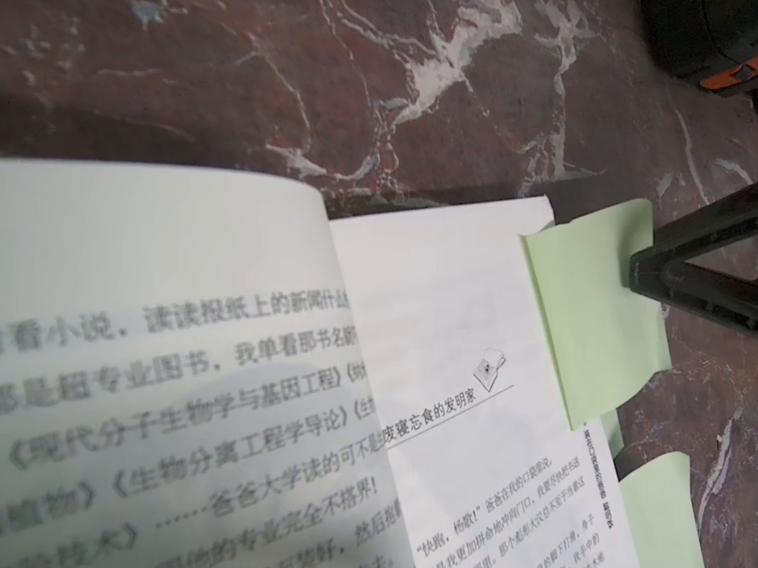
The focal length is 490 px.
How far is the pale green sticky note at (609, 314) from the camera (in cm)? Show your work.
Real size ≈ 7.9 cm
Edge pixels: (585, 216), (630, 396)
Size in pixels = √((630 - 585)² + (396 - 216)²) = 186 px
Distance from the camera = focal length · real size / size in pixels = 490 · 7.9 / 186 = 20.8 cm
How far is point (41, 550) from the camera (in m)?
0.067
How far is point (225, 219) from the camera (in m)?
0.091
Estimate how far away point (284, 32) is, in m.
0.152
